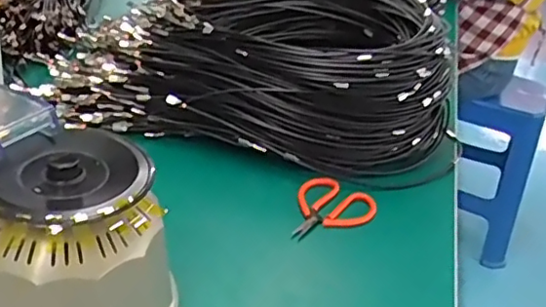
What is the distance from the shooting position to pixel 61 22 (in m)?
0.958

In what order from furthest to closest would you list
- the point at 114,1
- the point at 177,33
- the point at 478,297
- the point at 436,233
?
the point at 478,297 > the point at 114,1 > the point at 177,33 > the point at 436,233

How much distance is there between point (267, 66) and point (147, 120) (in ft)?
0.529

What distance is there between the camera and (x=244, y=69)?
2.355ft

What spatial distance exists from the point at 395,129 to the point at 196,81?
0.809 ft

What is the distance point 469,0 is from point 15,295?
1425 mm

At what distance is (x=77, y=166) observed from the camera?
15.89 inches

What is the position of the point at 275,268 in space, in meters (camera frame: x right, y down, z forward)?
(0.002, 0.108, 0.566)

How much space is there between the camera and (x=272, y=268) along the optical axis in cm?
56.6

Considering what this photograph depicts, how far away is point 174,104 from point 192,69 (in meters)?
0.059

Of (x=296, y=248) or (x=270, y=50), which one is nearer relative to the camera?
(x=296, y=248)

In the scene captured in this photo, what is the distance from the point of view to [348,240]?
61.3 centimetres

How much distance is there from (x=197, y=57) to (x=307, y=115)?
0.162m

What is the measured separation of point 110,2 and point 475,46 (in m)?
0.955

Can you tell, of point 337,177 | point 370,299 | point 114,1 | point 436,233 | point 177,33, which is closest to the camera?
point 370,299

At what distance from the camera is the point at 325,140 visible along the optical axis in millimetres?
699

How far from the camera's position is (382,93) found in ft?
2.281

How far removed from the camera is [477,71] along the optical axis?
166.0 cm

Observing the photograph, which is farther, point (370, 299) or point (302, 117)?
point (302, 117)

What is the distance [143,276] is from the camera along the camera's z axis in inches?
16.98

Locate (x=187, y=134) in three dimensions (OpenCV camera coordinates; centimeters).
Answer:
(-10.4, -2.4, 72.2)

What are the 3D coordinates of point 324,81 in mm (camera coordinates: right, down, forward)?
(57, -82, 683)
